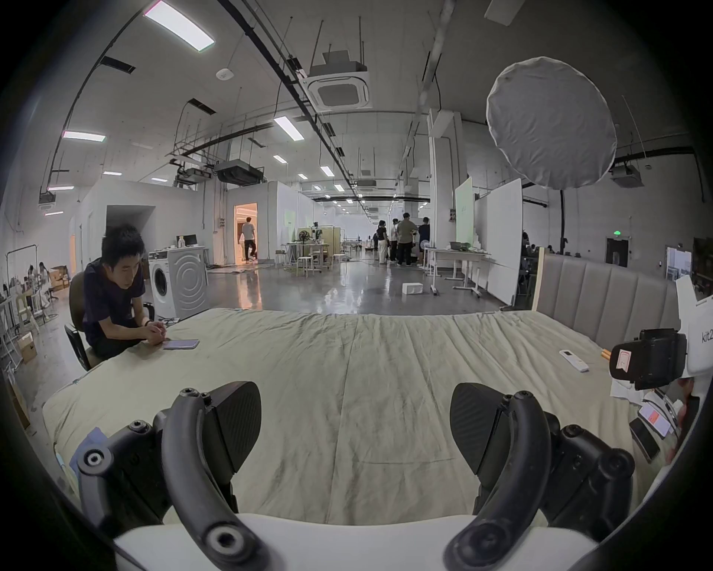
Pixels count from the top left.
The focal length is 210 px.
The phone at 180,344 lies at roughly 0.63 m from the camera.
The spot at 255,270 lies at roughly 5.86 m from the camera.
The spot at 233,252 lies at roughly 6.74 m from the camera.
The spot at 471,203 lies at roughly 3.48 m from the camera.
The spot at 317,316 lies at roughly 1.01 m from the camera.
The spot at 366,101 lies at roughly 2.65 m from the camera.
